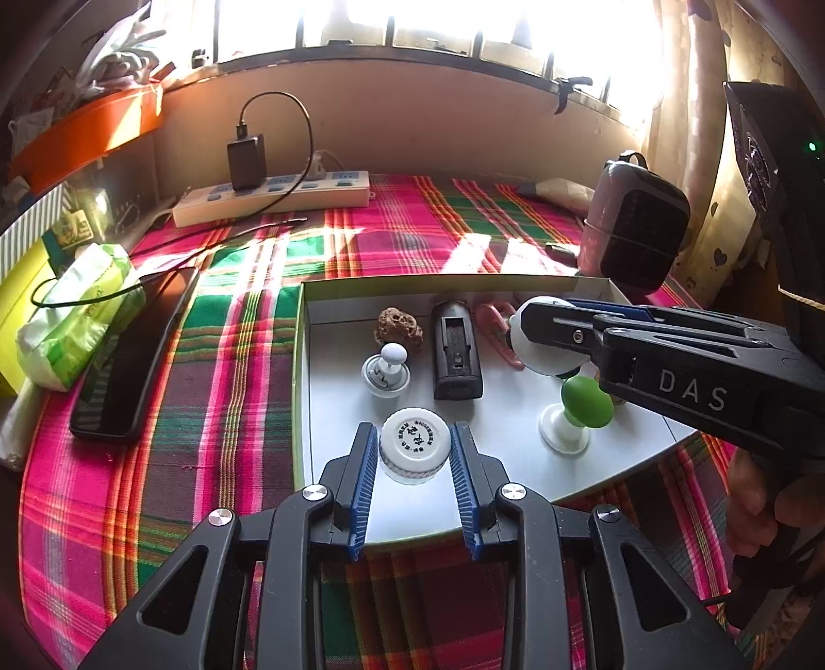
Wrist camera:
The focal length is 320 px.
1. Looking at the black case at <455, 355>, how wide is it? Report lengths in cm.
about 2.4 cm
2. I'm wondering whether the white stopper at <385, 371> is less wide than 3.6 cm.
yep
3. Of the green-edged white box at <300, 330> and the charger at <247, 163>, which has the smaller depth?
the green-edged white box
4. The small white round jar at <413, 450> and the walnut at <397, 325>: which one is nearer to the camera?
the small white round jar
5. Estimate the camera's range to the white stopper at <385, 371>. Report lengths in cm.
about 15.8 cm
